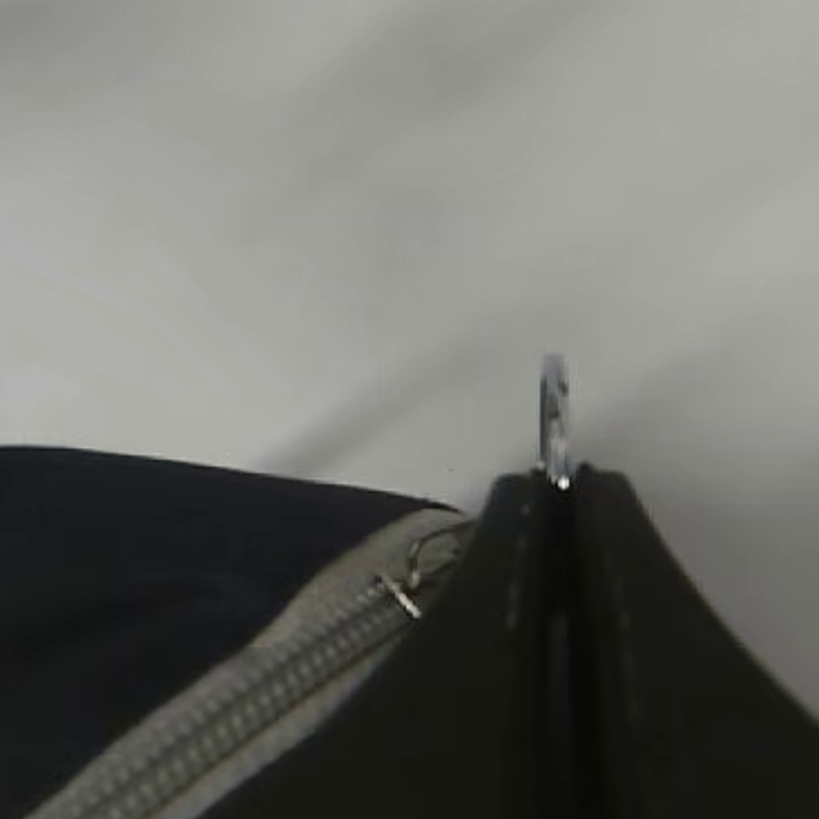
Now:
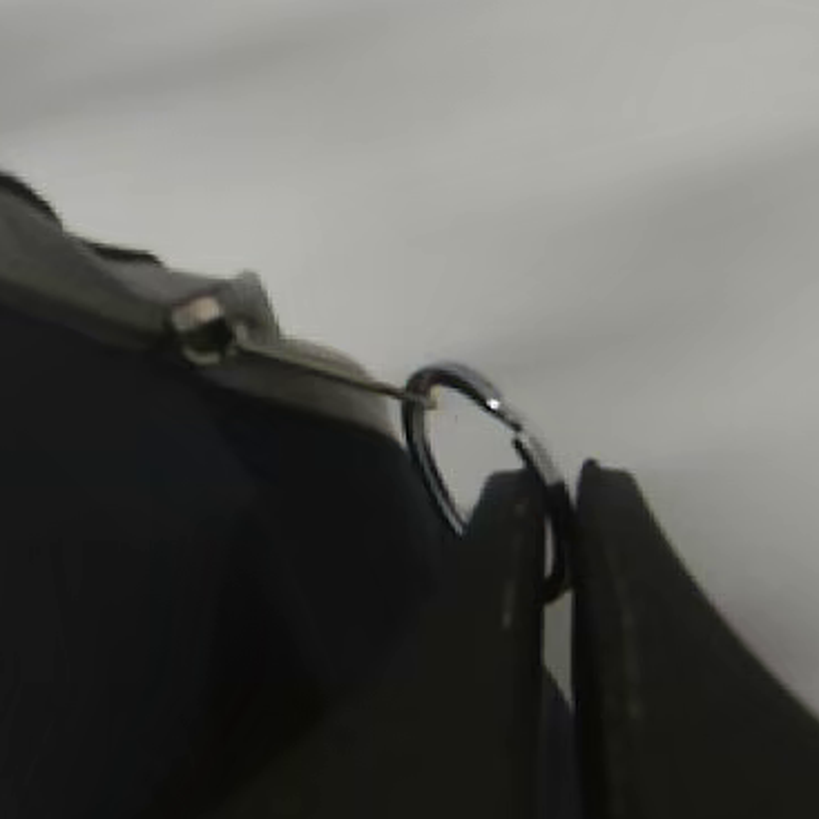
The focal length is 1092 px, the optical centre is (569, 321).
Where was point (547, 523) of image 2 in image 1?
on the gripper
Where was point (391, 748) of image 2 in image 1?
on the gripper
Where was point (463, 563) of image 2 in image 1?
on the gripper
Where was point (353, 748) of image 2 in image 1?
on the gripper
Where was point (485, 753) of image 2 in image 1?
on the gripper
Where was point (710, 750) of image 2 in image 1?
on the gripper
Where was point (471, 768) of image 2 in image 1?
on the gripper
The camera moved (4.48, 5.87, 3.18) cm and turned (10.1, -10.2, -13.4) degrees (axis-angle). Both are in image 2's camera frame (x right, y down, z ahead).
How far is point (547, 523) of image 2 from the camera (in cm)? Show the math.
Same point in image 1: it moves with the camera, so can't triangulate
Depth ≈ 10.4 cm
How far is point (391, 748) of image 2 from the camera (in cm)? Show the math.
Same point in image 1: it moves with the camera, so can't triangulate
Depth ≈ 7.0 cm
